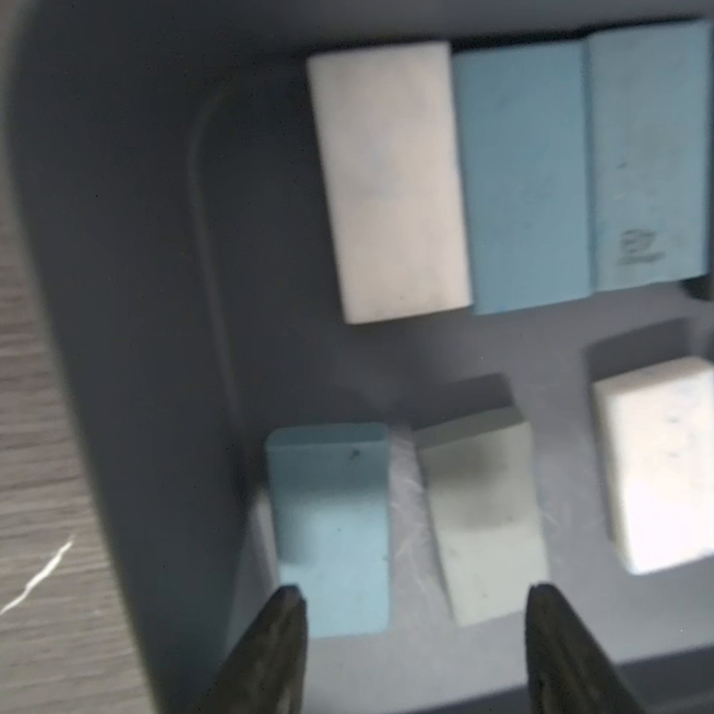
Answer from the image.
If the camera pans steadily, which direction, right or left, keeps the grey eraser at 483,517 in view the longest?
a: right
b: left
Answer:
a: right
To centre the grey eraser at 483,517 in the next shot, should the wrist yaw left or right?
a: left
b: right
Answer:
b: right
